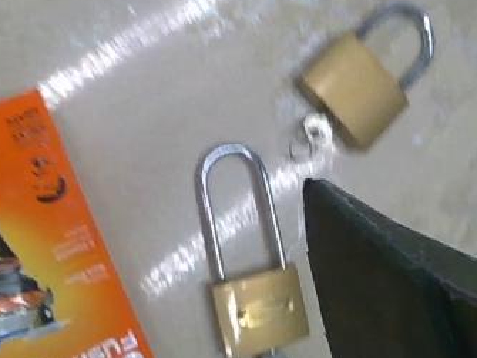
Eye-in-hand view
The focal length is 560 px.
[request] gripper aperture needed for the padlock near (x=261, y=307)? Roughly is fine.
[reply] approximately 0.05 m
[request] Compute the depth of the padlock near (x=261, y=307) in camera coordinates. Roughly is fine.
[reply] approximately 0.34 m
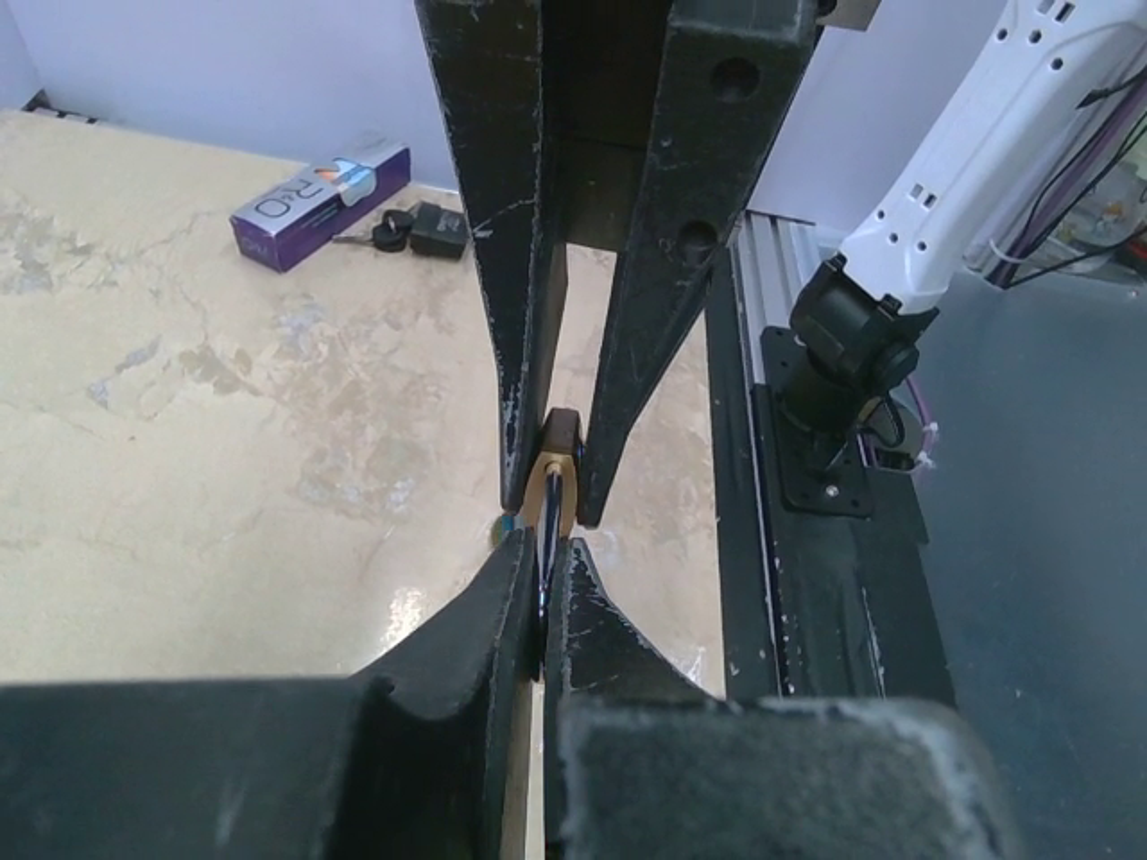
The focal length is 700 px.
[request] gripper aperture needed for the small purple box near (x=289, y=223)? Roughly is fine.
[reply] approximately 0.06 m
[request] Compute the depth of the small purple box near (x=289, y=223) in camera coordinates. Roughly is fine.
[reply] approximately 0.58 m
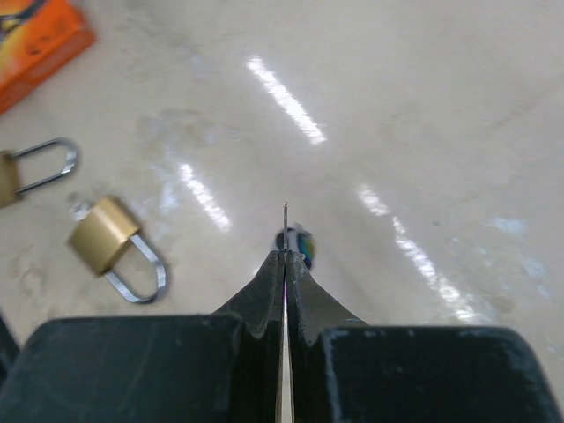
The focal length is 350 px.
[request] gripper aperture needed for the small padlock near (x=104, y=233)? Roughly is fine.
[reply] approximately 0.06 m
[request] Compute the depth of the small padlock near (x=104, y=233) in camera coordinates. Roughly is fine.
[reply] approximately 0.33 m
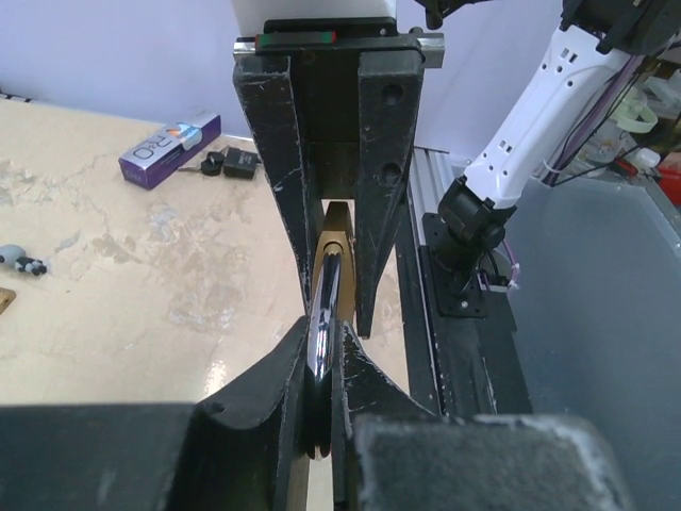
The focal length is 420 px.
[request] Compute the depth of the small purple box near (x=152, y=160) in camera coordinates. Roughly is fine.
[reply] approximately 0.60 m
